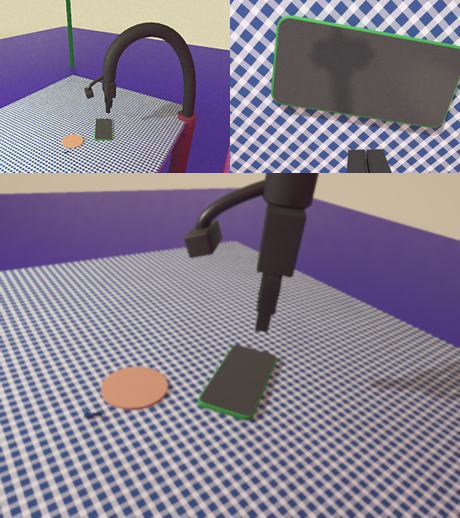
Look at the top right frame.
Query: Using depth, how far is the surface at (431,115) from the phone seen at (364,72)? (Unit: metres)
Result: Around 0.07 metres, point to point.
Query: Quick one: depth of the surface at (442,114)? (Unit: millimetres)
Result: About 209 millimetres.
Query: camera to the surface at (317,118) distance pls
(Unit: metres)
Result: 0.21 metres from the camera.
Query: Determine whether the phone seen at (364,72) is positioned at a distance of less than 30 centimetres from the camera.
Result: yes
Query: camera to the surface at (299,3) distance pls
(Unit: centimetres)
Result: Somewhere near 18 centimetres.
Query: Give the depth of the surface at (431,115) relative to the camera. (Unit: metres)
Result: About 0.21 metres from the camera.
